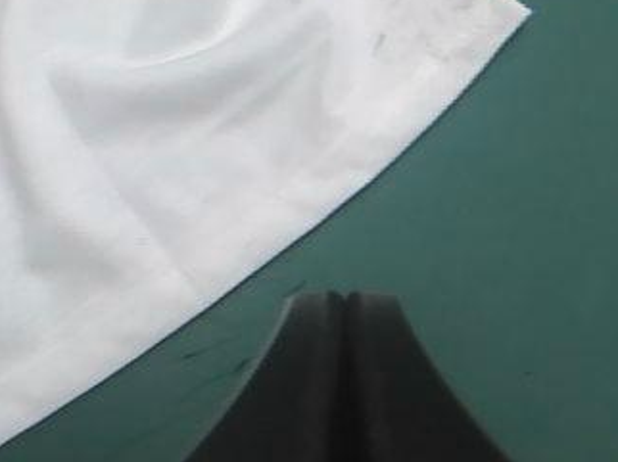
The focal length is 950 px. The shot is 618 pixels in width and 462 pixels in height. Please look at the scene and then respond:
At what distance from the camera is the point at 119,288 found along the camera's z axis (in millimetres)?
342

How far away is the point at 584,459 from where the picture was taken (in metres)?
0.340

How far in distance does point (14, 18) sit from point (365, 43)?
13.7 centimetres

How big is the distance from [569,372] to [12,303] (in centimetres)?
19.8

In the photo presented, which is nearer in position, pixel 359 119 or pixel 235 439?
pixel 235 439

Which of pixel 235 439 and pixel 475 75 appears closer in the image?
pixel 235 439

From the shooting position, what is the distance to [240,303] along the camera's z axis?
1.152 ft

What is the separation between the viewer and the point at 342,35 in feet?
1.189

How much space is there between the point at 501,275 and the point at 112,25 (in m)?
0.176

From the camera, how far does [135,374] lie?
1.141 feet

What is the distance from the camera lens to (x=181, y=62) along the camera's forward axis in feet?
1.166

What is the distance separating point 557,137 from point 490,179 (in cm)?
3.1

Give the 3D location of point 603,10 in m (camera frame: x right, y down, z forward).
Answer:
(0.117, -0.087, 0.366)

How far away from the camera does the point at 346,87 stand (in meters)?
0.359

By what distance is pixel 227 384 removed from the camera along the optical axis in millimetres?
347

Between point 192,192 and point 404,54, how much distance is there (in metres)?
0.097

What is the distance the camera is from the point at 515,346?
1.139ft

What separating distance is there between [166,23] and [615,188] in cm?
18.3

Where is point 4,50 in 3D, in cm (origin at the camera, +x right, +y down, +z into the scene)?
(-11.7, -6.9, 36.2)

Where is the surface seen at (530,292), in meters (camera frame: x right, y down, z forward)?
(0.081, 0.022, 0.350)

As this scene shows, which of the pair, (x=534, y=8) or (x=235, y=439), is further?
(x=534, y=8)
